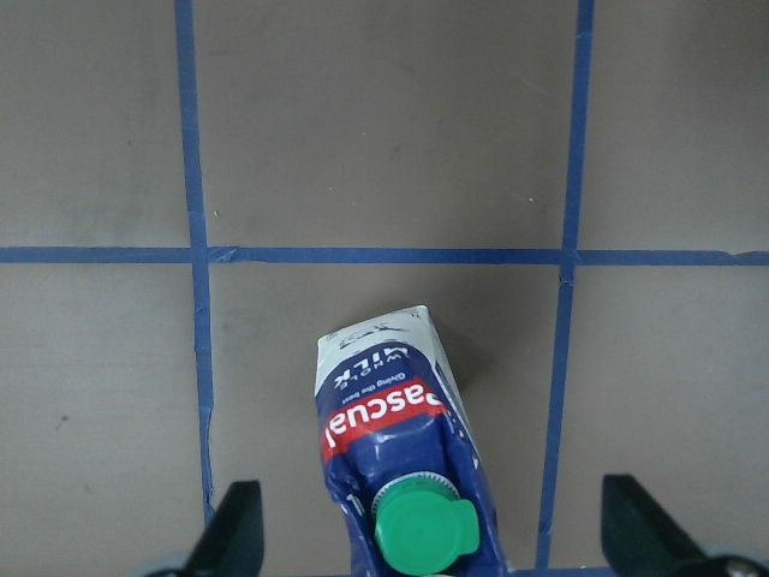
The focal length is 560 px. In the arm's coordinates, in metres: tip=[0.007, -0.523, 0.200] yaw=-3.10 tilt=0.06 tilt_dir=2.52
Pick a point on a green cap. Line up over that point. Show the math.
Green cap: at (421, 529)
Going straight down, the gripper lands at: (415, 436)
Gap right in the picture ≈ 0.000 m
Gap up in the picture ≈ -0.026 m
Picture right, in the arm's axes = (cos(yaw), sin(yaw)) = (cos(-3.10), sin(-3.10)) = (-0.999, -0.042)
Picture up, in the arm's axes = (-sin(yaw), cos(yaw)) = (0.042, -0.999)
Move = gap right * picture right + gap up * picture up = 0.000 * (-0.999, -0.042) + (-0.026) * (0.042, -0.999) = (-0.001, 0.026) m
Target = tip + move = (0.007, -0.523) + (-0.001, 0.026) = (0.006, -0.497) m
Length of the move = sqrt((-0.001)^2 + 0.026^2) = 0.026 m
Lined up to begin with (within 0.02 m)? 0.026 >= 0.02, so no
